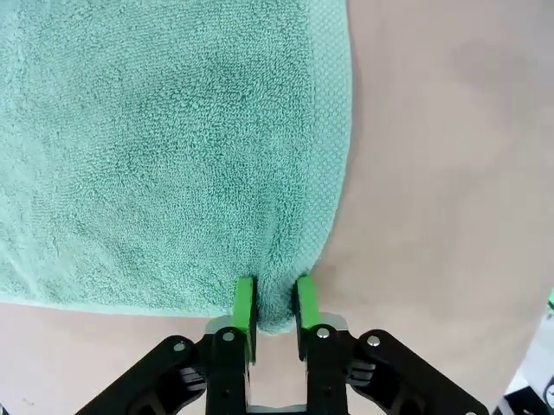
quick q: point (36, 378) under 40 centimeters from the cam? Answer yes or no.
yes

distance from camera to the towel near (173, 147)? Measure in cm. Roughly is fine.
In this image, the depth of the towel near (173, 147) is roughly 14 centimeters.

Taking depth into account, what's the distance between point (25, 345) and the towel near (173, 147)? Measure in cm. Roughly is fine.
In the real scene, point (25, 345) and the towel near (173, 147) are separated by 23 centimeters, point to point.

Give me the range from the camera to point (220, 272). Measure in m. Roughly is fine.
From the lens, point (220, 272) is about 0.16 meters away.

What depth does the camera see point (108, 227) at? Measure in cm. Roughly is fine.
In this image, the depth of point (108, 227) is roughly 15 centimeters.

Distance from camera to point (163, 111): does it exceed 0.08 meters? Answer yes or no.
yes

